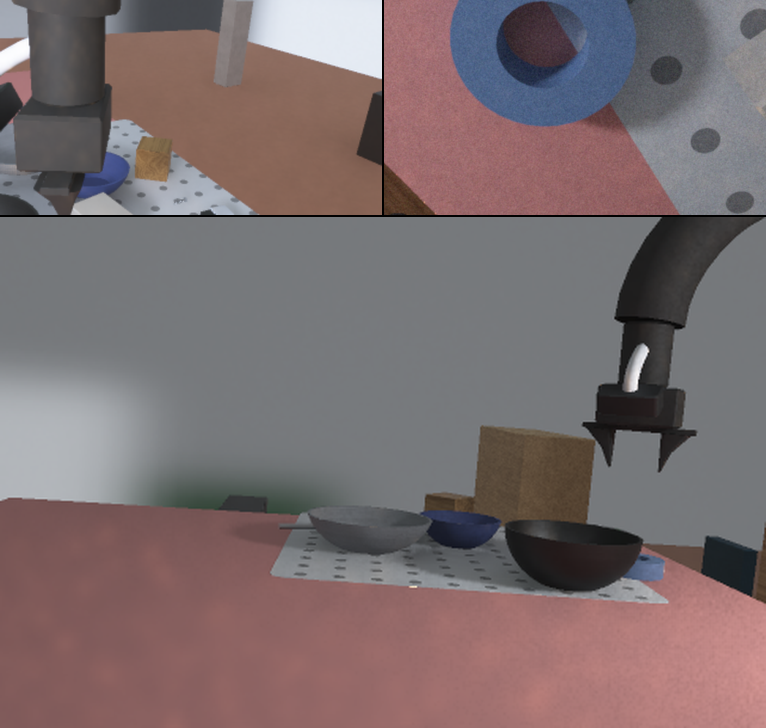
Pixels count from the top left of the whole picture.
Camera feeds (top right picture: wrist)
<question>In three-dimensional space, how far apart are pixel x=434, y=180 and pixel x=630, y=33?</question>
<answer>around 11.2 centimeters</answer>
<question>What's the camera depth reading for pixel x=444, y=214?</question>
<answer>around 23.1 centimeters</answer>
<question>Determine whether pixel x=641, y=111 is located at a distance greater than 9 centimeters from the camera.</question>
<answer>yep</answer>
<question>how far apart pixel x=444, y=214 and pixel x=525, y=208</question>
<answer>around 3.8 centimeters</answer>
<question>What's the depth to pixel x=630, y=33?</question>
<answer>around 16.9 centimeters</answer>
<question>From this vantage point, how far off is pixel x=437, y=51?</question>
<answer>around 19.3 centimeters</answer>
